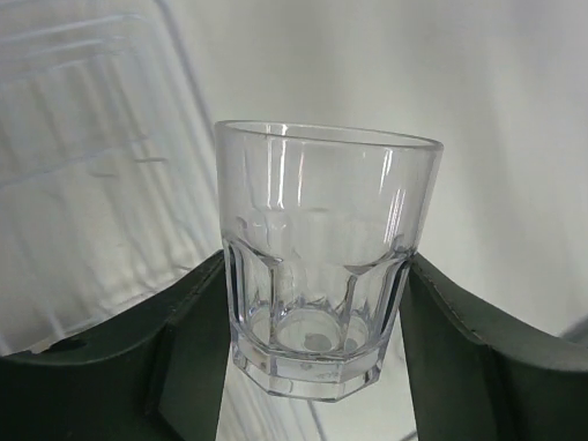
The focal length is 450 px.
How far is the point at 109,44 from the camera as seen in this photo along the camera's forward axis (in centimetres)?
33.2

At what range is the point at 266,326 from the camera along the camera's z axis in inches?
4.66

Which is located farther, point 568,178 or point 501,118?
point 568,178

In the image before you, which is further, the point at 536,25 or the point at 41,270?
the point at 536,25

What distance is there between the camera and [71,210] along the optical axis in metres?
0.34

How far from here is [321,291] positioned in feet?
0.37

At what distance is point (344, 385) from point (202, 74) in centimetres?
30.3

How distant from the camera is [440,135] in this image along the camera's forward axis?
1.539 ft

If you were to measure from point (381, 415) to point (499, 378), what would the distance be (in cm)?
46.5

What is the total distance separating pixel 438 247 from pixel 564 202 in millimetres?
216

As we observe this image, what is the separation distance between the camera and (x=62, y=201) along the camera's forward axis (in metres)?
0.33

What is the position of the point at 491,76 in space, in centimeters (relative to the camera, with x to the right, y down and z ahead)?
(22.1, -16.1, 48.9)

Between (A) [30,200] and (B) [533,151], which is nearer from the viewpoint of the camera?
(A) [30,200]

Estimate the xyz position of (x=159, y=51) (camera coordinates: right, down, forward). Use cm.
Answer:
(-10.3, -13.1, 34.7)

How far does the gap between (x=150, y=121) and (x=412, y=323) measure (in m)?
0.29

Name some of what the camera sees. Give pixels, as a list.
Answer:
- clear cup [329,216]

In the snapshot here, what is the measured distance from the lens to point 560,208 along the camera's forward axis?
0.56m

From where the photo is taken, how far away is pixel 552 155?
0.55m
